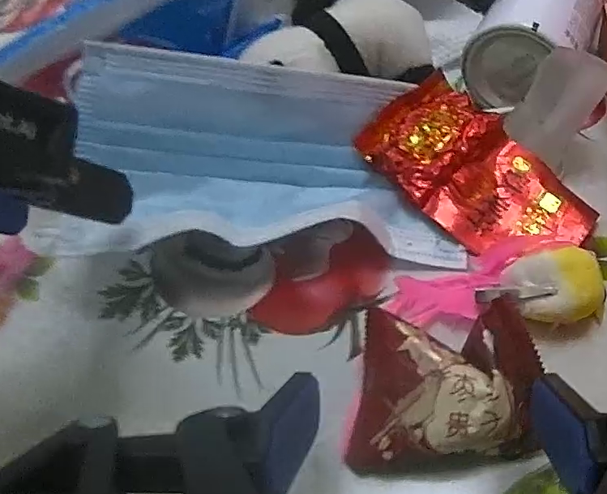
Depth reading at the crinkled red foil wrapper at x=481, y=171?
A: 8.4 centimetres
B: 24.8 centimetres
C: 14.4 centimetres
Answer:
B
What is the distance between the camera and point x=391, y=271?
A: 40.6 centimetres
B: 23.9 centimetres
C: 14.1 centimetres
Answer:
B
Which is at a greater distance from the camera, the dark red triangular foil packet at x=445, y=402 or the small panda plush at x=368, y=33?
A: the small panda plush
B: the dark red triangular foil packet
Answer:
A
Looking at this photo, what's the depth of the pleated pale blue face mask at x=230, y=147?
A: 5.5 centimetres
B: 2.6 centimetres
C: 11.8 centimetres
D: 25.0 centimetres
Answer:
D
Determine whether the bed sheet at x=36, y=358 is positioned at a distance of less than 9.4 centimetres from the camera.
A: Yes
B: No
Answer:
B
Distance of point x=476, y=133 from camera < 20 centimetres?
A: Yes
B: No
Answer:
B
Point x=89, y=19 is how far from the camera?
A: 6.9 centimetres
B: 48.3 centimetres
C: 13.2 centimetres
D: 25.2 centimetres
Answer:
D
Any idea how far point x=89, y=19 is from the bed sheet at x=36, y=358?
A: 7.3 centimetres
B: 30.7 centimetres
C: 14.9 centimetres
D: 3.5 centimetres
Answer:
C
